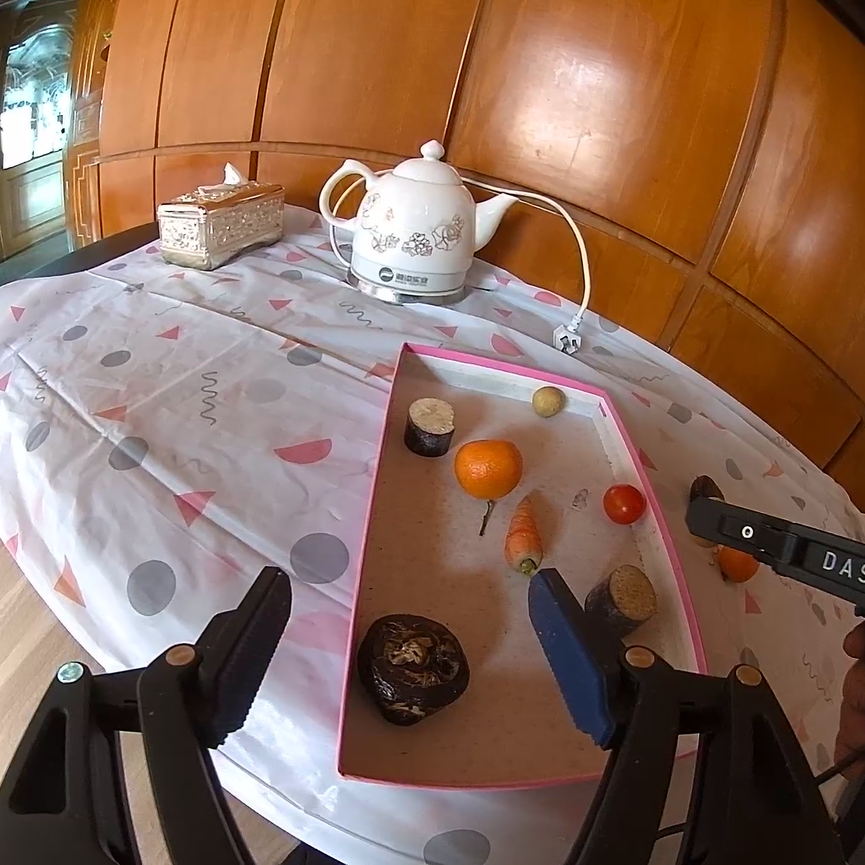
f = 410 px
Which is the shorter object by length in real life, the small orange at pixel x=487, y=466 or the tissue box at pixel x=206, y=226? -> the small orange
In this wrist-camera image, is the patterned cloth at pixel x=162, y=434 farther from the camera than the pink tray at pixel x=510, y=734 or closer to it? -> farther
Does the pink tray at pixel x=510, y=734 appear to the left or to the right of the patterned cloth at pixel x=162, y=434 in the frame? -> right
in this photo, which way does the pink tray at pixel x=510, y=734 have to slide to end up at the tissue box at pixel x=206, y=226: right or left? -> left
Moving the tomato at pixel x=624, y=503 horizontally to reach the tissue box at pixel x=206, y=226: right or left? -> left
